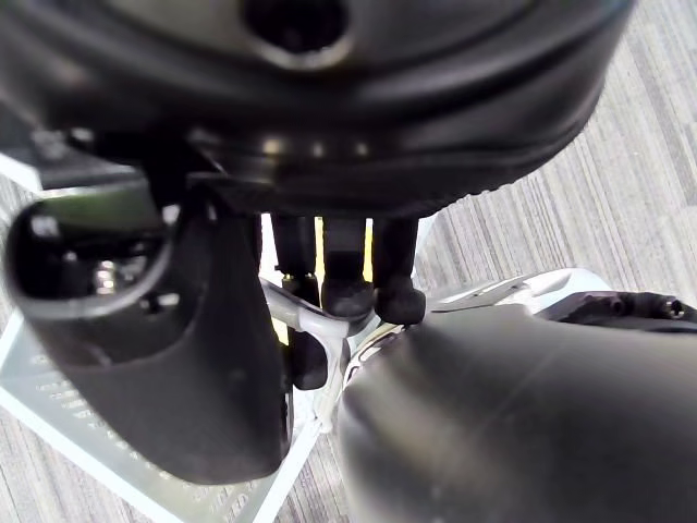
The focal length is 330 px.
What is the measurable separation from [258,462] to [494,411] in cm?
6.8

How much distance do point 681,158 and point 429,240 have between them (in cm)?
53.0

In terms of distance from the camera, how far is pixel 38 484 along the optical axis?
2.169ft

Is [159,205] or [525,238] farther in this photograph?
[525,238]

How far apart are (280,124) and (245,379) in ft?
0.178

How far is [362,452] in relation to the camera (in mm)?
104

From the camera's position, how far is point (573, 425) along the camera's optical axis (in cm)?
7.3

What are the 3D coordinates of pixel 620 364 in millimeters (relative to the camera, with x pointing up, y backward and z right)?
(-25, -82, 67)

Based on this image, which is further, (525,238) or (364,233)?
(525,238)

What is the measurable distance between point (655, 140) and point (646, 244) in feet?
0.699

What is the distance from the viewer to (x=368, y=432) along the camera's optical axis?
0.108 meters

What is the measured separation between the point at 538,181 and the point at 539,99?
2.292 ft

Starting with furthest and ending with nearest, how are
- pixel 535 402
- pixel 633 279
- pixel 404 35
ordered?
1. pixel 633 279
2. pixel 535 402
3. pixel 404 35

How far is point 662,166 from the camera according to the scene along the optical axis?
64.1cm

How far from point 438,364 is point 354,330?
33 mm

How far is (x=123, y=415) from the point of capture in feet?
0.209

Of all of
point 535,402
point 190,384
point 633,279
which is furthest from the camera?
point 633,279

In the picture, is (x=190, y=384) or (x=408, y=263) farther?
(x=408, y=263)

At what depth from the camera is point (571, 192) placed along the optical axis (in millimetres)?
645

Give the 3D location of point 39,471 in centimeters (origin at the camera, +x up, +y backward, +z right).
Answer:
(-42.6, -66.2, -65.4)

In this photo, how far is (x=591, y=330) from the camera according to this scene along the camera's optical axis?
4.24 inches

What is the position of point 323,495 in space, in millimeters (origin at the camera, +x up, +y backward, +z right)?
(-436, -625, -57)

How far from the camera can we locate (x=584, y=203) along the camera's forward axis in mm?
643
